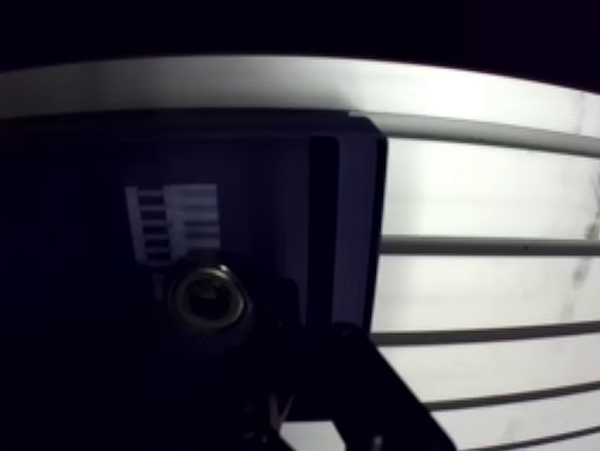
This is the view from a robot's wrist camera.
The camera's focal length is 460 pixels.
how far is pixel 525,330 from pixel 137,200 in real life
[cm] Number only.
20

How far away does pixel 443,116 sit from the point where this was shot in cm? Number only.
17

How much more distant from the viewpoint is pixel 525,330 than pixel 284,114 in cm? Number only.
6

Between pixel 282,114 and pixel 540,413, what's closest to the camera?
pixel 282,114

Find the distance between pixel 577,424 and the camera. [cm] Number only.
25

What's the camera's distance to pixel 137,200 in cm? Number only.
17

